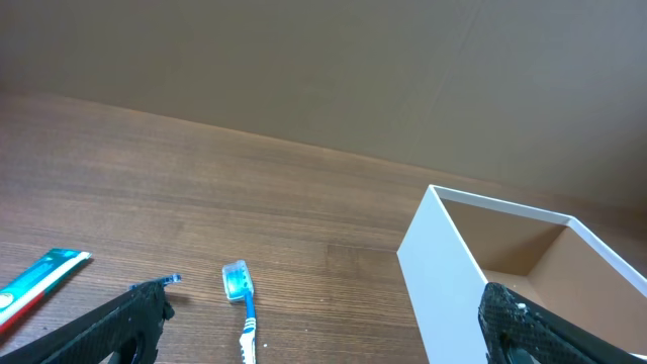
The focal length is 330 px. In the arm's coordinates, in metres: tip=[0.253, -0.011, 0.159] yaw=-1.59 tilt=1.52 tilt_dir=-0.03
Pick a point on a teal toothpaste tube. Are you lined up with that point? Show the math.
Teal toothpaste tube: pixel (48, 271)
Where the gripper would land if it went straight down: below the image
Offset right in the image ≈ -0.182 m
Offset up in the image ≈ 0.122 m
Image right, in the arm's axes = (cos(yaw), sin(yaw)) = (cos(-1.59), sin(-1.59)) = (-0.019, -1.000)
Image up, in the arm's axes = (-sin(yaw), cos(yaw)) = (1.000, -0.019)
Move = offset right × image right + offset up × image up = -0.182 × (-0.019, -1.000) + 0.122 × (1.000, -0.019) = (0.125, 0.180) m
New position = tip + move = (0.253, -0.011) + (0.125, 0.180) = (0.378, 0.169) m
Length of the move = √(0.125² + 0.180²) = 0.219 m
Lined up (within 0.02 m)? 0.219 ≥ 0.02, so no
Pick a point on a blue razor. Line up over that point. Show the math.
Blue razor: pixel (237, 278)
Where the gripper would land if it went straight down: below the image
Offset right in the image ≈ -0.039 m
Offset up in the image ≈ 0.148 m
Image right, in the arm's axes = (cos(yaw), sin(yaw)) = (cos(-1.59), sin(-1.59)) = (-0.019, -1.000)
Image up, in the arm's axes = (-sin(yaw), cos(yaw)) = (1.000, -0.019)
Move = offset right × image right + offset up × image up = -0.039 × (-0.019, -1.000) + 0.148 × (1.000, -0.019) = (0.149, 0.036) m
New position = tip + move = (0.253, -0.011) + (0.149, 0.036) = (0.402, 0.025) m
Length of the move = √(0.149² + 0.036²) = 0.153 m
Already lined up (within 0.02 m)? 0.153 ≥ 0.02, so no
